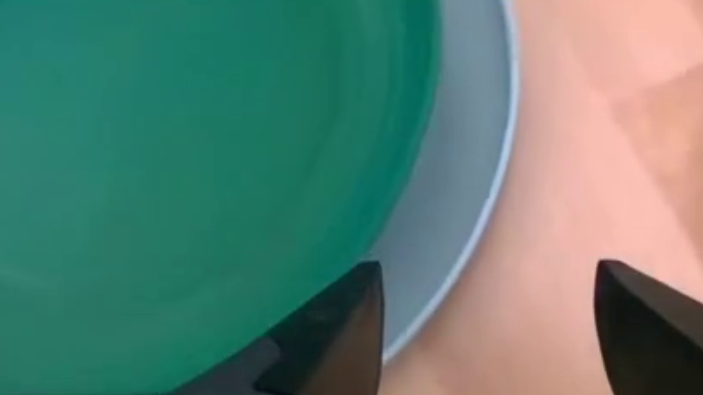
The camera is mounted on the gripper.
The light blue plate @ (467,154): still ahead of the fingertips after they advance 6 centimeters in the direction they face?
Yes.
